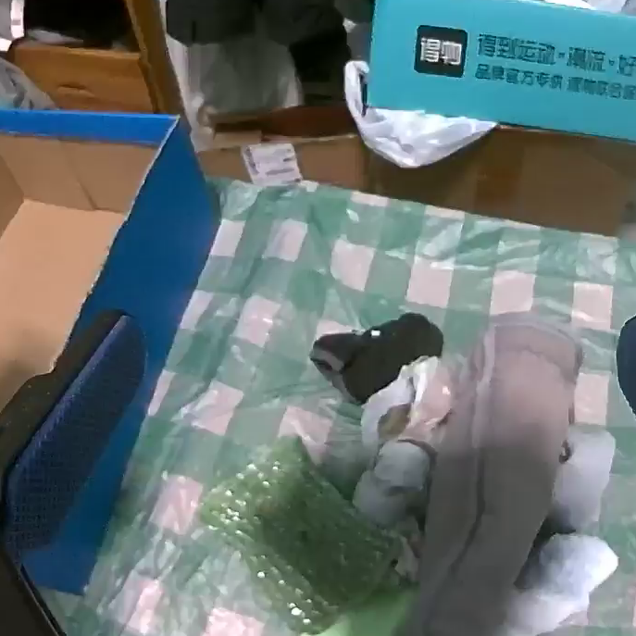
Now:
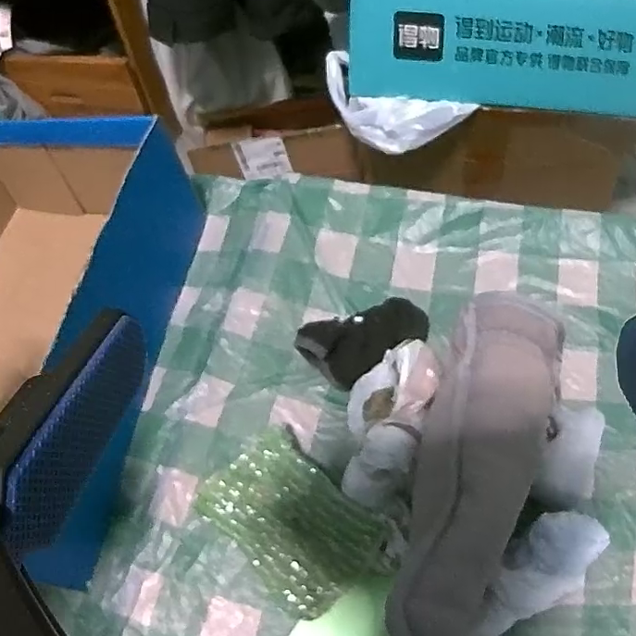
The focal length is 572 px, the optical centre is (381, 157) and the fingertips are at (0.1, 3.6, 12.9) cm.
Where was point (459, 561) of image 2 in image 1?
[477, 578]
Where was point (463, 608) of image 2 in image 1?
[477, 625]
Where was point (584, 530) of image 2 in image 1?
[592, 551]
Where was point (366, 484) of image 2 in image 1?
[378, 500]
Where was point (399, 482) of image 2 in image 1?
[412, 499]
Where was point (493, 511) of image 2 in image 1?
[512, 529]
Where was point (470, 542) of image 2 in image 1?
[489, 560]
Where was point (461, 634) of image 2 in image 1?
out of view
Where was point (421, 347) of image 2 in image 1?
[437, 364]
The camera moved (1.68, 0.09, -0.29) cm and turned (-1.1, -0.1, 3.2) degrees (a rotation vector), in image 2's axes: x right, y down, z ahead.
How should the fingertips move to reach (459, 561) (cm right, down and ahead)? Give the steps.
Match in image 1: (477, 578)
Lens distortion: too large to triangulate
Estimated depth ≈ 18.0 cm
Right of the camera ≈ 3.0 cm
Down from the camera ≈ 15.7 cm
From the fingertips = (right, down, depth) - fingertips = (3.0, 15.7, 18.0) - (0.1, 3.6, 12.9) = (2.9, 12.1, 5.1) cm
Between the fingers? no
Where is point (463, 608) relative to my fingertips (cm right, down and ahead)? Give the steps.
Match in image 1: (477, 625)
Lens distortion: too large to triangulate
Estimated depth ≈ 16.7 cm
Right of the camera ≈ 3.1 cm
Down from the camera ≈ 17.3 cm
From the fingertips = (right, down, depth) - fingertips = (3.1, 17.3, 16.7) - (0.1, 3.6, 12.9) = (3.0, 13.7, 3.8) cm
Between the fingers? no
